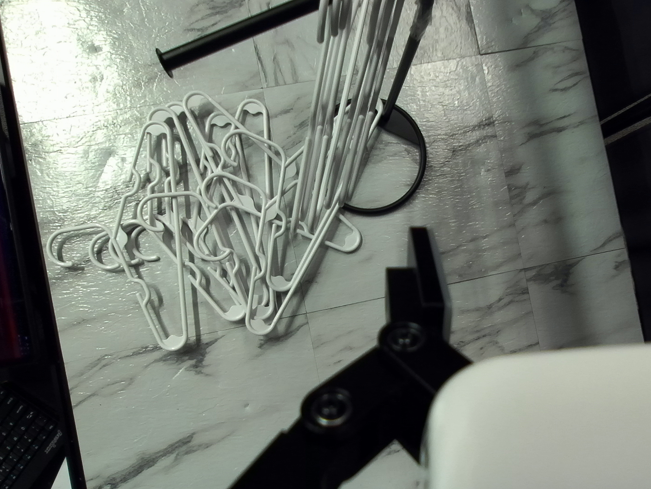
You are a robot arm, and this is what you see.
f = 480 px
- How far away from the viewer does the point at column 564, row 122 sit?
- Roughly 667 millimeters.
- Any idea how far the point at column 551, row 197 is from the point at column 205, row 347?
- Roughly 515 millimeters.
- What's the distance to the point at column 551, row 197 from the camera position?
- Roughly 658 millimeters.
